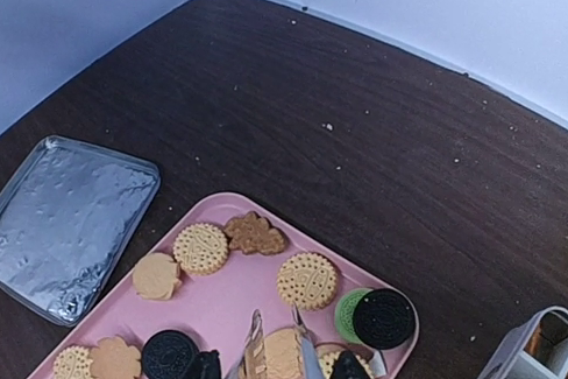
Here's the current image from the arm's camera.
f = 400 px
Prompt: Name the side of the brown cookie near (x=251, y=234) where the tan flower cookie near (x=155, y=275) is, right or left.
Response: left

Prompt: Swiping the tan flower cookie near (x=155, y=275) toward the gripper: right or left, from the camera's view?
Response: right

